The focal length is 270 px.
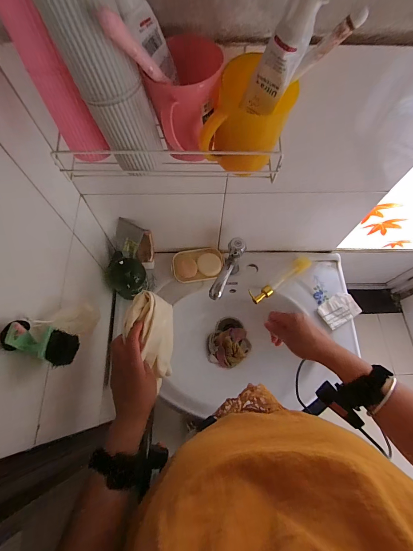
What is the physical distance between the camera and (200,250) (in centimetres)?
71.0

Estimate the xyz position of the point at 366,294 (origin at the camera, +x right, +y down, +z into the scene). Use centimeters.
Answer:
(91.7, 11.1, 155.6)

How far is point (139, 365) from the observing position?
42.7 cm

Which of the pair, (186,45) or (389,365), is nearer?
(186,45)

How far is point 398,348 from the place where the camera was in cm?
140.9

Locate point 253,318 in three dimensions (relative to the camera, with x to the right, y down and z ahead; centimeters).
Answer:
(13.2, 12.1, 75.7)

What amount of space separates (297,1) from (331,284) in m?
0.626

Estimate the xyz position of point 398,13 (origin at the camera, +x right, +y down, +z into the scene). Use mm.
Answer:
(199, -272, 283)

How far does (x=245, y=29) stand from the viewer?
29.0cm

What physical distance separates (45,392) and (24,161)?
0.318 meters

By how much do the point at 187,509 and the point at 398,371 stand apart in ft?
5.133

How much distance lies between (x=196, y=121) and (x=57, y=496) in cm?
52.7

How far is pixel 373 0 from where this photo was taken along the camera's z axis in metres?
0.273

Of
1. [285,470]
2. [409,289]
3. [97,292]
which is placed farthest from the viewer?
[409,289]

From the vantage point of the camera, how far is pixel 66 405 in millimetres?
452

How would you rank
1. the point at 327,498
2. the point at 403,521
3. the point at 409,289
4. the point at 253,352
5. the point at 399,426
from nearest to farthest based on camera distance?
the point at 403,521 < the point at 327,498 < the point at 399,426 < the point at 253,352 < the point at 409,289

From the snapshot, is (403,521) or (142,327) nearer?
(403,521)

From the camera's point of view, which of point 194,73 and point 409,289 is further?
point 409,289

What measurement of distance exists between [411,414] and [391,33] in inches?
18.28

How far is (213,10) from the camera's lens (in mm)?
275

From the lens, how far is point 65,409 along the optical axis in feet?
1.469

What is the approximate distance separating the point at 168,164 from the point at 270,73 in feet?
0.489

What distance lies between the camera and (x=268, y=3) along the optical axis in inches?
10.72
